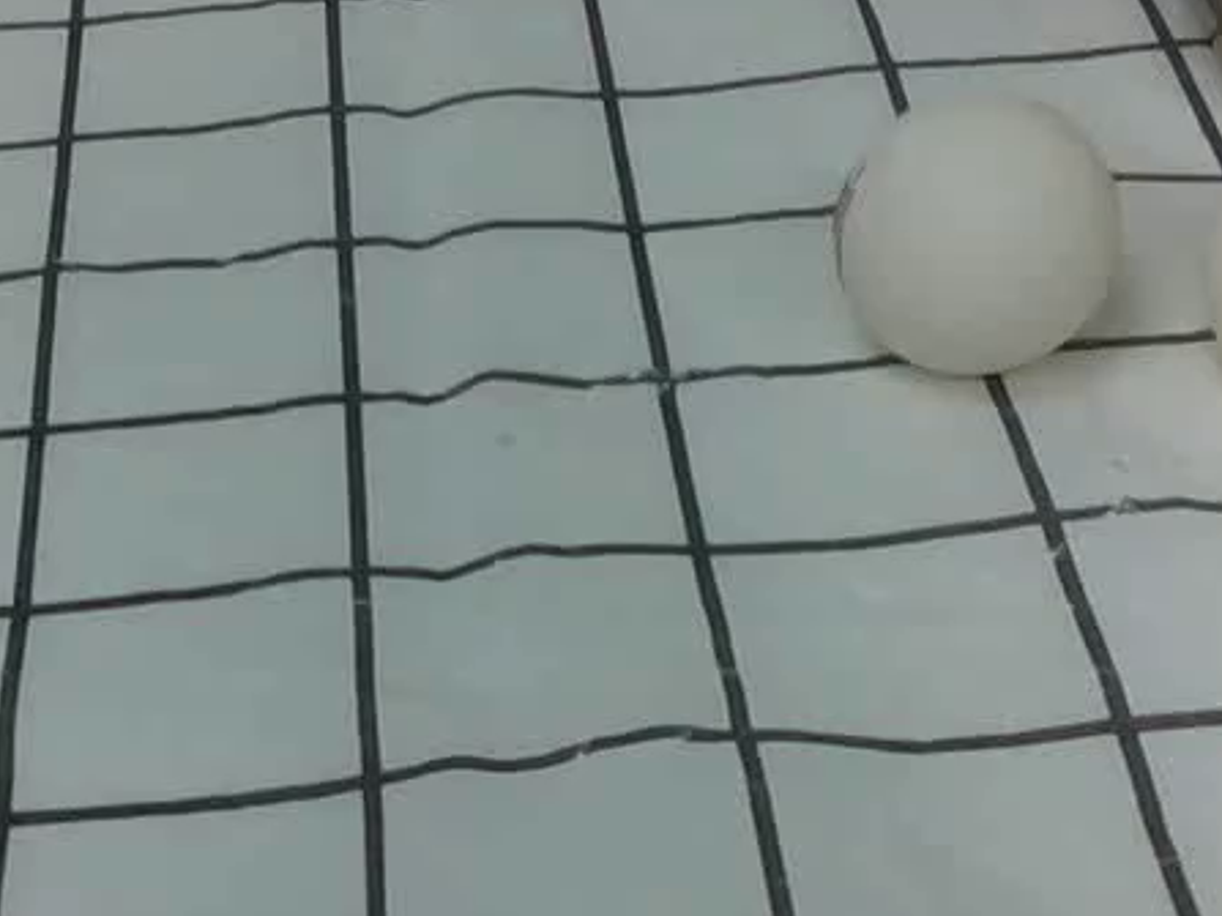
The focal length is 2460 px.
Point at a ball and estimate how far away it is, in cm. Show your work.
Location: (974, 214)
Edge pixels: (835, 239), (1114, 239)
Size in the image = 1114 - 835 = 279 px
True size ~ 3.8 cm
Distance = focal length * true size / size in the image = 2460 * 3.8 / 279 = 33.5 cm
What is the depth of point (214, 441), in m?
0.363
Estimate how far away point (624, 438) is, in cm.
35.7
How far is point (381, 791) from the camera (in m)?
0.311
